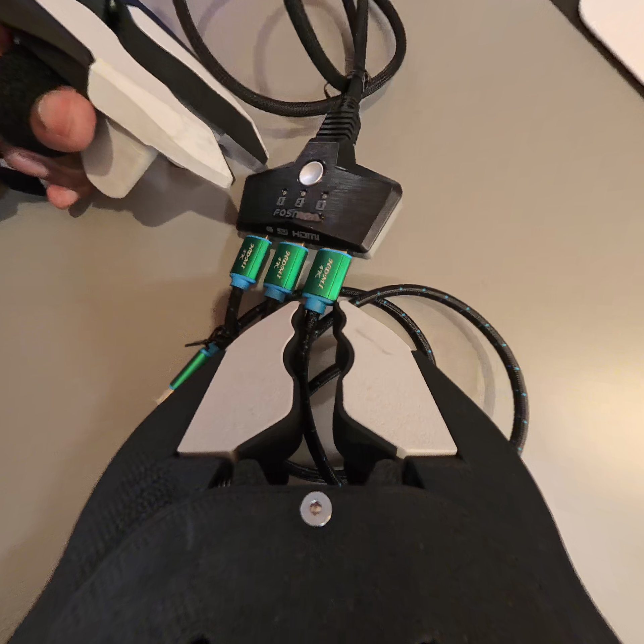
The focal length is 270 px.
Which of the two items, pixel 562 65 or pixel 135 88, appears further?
pixel 562 65

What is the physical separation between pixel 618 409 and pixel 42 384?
35.9 centimetres

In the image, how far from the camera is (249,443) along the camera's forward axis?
0.213 feet

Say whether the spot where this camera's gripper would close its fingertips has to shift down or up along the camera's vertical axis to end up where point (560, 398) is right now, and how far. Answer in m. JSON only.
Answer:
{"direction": "down", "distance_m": 0.057}

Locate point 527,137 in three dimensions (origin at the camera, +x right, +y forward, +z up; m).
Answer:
(0.153, 0.201, 0.137)

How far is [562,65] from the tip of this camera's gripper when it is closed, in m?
0.278

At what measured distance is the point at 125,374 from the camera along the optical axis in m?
0.169

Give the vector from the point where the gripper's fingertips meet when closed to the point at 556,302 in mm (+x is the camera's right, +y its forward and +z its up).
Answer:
(159, 37, 5)

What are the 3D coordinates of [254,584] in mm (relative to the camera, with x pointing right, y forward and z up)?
(-10, 41, -40)

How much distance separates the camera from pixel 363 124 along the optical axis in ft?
0.657

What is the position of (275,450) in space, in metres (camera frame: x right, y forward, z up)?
(-0.012, 0.071, -0.034)

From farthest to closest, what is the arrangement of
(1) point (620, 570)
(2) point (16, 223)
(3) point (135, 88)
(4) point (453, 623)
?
(2) point (16, 223) > (1) point (620, 570) > (3) point (135, 88) > (4) point (453, 623)

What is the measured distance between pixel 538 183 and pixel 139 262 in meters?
0.285

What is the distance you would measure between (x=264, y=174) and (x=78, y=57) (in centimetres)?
8.3

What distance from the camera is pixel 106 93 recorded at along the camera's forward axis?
10.1 centimetres

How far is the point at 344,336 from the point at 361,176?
0.085m

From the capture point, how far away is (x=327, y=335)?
6.90 inches

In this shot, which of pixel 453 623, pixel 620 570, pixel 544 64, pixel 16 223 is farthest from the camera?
pixel 544 64

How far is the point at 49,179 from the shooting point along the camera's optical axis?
0.156 metres

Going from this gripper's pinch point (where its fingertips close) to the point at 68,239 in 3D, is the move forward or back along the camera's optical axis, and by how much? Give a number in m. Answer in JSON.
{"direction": "forward", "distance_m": 0.037}

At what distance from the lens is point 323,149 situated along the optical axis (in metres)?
0.145

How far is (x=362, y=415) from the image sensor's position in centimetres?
7.2

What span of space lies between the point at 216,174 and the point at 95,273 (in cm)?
12.0

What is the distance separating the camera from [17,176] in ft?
0.545

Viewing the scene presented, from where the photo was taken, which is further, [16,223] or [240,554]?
[16,223]

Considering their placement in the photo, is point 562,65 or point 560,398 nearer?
point 560,398

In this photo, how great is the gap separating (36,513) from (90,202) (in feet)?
0.638
